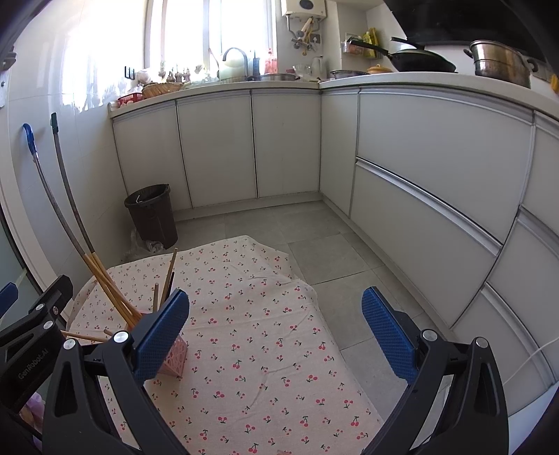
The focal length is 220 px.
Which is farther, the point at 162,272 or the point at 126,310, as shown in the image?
the point at 162,272

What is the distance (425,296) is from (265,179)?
1032 millimetres

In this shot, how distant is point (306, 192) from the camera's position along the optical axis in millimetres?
1370

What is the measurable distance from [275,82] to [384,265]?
3.526ft

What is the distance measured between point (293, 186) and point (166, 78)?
1.323 meters

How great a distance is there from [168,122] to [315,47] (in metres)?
1.323

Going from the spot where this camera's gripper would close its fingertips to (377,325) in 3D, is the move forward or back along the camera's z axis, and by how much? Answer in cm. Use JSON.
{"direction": "back", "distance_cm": 4.1}

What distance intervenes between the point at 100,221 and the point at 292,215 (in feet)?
3.501

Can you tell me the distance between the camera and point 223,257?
0.551 m

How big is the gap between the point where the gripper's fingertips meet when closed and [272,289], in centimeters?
34.3

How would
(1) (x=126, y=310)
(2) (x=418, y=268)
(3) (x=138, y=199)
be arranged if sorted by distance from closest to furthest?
1. (1) (x=126, y=310)
2. (2) (x=418, y=268)
3. (3) (x=138, y=199)

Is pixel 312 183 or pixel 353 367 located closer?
pixel 353 367

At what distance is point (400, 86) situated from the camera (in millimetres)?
502

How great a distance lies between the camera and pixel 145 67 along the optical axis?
1130mm

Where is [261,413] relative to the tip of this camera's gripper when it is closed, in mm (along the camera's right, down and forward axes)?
(-22, 236, 105)

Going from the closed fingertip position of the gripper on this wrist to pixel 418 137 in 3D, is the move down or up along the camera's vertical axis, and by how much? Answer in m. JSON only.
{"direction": "up", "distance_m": 0.324}

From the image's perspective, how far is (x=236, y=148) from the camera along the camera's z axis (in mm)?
1114

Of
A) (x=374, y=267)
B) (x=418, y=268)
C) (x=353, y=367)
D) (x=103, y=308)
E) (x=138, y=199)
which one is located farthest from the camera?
(x=138, y=199)

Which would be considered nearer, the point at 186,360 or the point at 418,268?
the point at 186,360

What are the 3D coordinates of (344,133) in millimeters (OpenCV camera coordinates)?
(333, -469, 930)

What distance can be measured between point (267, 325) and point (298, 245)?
2.213 ft

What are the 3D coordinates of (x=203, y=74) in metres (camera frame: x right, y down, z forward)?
(-0.567, -1.218, 1.280)

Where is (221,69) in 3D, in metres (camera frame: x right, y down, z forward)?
(-0.396, -1.170, 1.199)

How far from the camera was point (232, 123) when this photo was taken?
3.397ft

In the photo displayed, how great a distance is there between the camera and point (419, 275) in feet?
2.023

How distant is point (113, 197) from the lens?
2.937ft

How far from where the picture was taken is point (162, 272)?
1.642 feet
